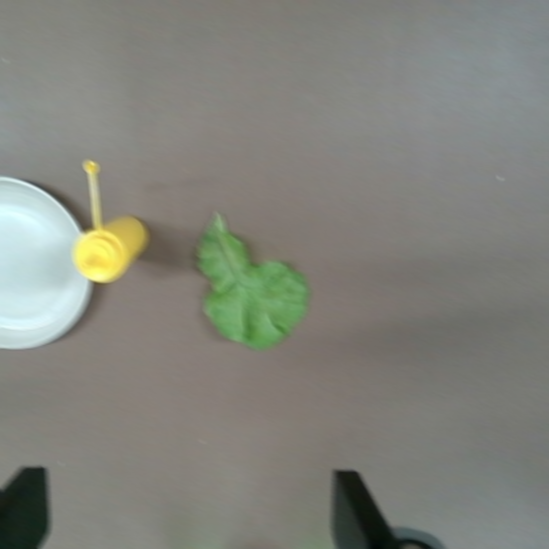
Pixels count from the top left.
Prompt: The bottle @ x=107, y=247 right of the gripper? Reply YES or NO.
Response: NO

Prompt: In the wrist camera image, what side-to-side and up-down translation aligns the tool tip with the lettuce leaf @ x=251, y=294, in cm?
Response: right: 4.3, up: 2.3

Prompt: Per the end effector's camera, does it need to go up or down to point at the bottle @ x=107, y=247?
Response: up

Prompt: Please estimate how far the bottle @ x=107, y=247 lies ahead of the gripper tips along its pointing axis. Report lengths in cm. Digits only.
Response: 26.2

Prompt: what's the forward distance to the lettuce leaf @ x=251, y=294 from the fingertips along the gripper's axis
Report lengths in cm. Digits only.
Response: 42.2

